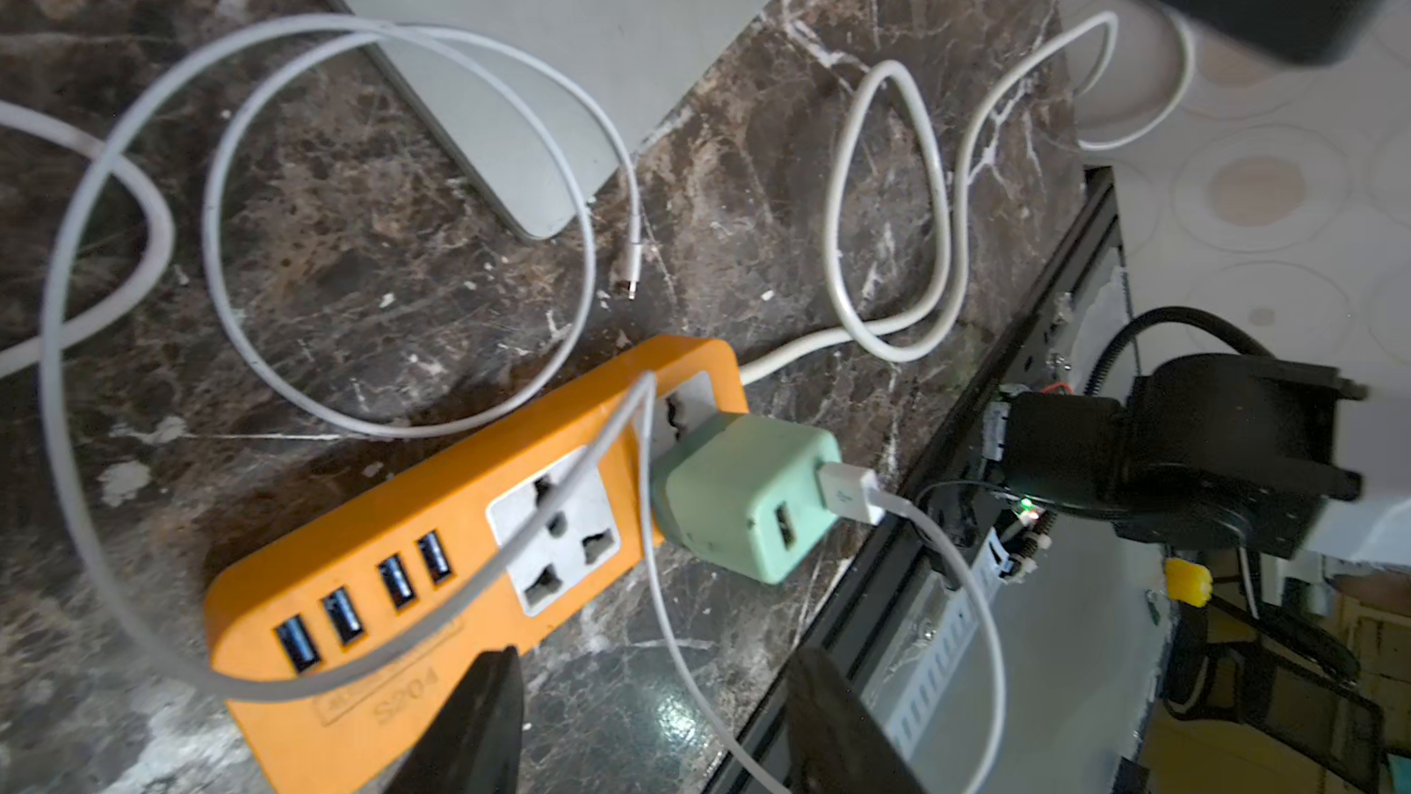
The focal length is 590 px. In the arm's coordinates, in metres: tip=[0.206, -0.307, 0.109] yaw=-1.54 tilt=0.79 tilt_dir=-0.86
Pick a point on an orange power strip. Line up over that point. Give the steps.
Orange power strip: at (399, 542)
Going straight down, the gripper lands at: (480, 558)
Error right in the picture ~ -0.020 m
Error up in the picture ~ 0.008 m
Picture right, in the arm's axes = (cos(yaw), sin(yaw)) = (cos(-1.54), sin(-1.54)) = (0.031, -1.000)
Picture up, in the arm's axes = (-sin(yaw), cos(yaw)) = (1.000, 0.031)
Move = error right * picture right + error up * picture up = -0.020 * (0.031, -1.000) + 0.008 * (1.000, 0.031) = (0.007, 0.020) m
New position = tip + move = (0.206, -0.307) + (0.007, 0.020) = (0.213, -0.287) m
Length of the move = sqrt(0.007**2 + 0.020**2) = 0.021 m
Lined up already (within 0.02 m)? 0.021 >= 0.02, so no
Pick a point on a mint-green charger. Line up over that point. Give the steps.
Mint-green charger: at (743, 497)
Going straight down, the gripper lands at: (480, 558)
Error right in the picture ~ 0.053 m
Error up in the picture ~ 0.013 m
Picture right, in the arm's axes = (cos(yaw), sin(yaw)) = (cos(-1.54), sin(-1.54)) = (0.031, -1.000)
Picture up, in the arm's axes = (-sin(yaw), cos(yaw)) = (1.000, 0.031)
Move = error right * picture right + error up * picture up = 0.053 * (0.031, -1.000) + 0.013 * (1.000, 0.031) = (0.015, -0.053) m
New position = tip + move = (0.206, -0.307) + (0.015, -0.053) = (0.221, -0.360) m
Length of the move = sqrt(0.015**2 + (-0.053)**2) = 0.055 m
Lined up already (within 0.02 m)? 0.055 >= 0.02, so no
